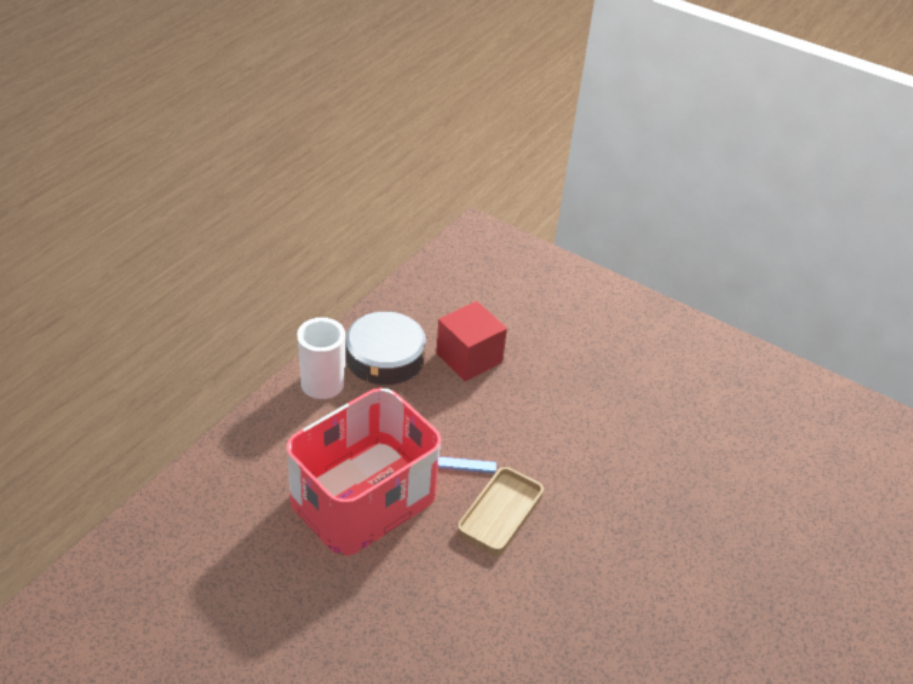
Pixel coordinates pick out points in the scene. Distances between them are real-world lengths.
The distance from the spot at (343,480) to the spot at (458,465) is 11.5cm.
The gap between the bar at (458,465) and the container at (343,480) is 0.7cm.
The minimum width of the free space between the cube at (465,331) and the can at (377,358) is 1.4cm.
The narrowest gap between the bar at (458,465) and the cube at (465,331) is 11.1cm.
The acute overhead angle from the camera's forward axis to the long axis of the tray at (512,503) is 27 degrees.
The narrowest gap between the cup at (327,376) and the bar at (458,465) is 12.2cm.
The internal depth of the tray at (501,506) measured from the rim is 0.9cm.
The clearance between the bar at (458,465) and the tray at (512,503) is 0.5cm.
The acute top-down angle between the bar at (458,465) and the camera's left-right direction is 3 degrees.
